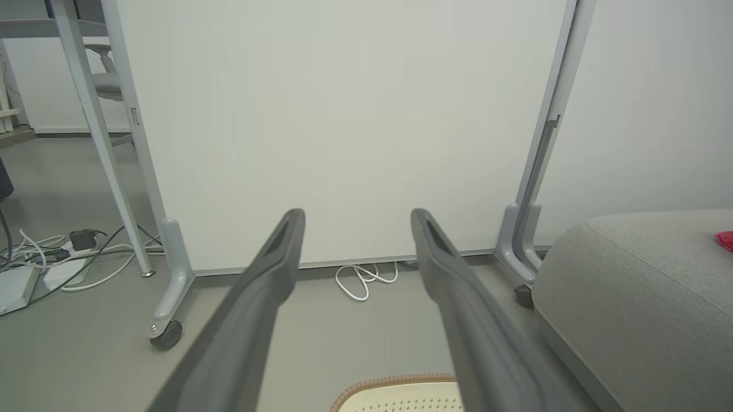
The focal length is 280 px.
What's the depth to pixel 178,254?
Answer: It's 722 mm away.
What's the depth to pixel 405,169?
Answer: It's 737 mm away.
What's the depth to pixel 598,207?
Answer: It's 902 mm away.
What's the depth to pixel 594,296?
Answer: It's 481 mm away.
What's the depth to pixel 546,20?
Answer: It's 637 mm away.
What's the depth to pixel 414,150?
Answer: It's 721 mm away.
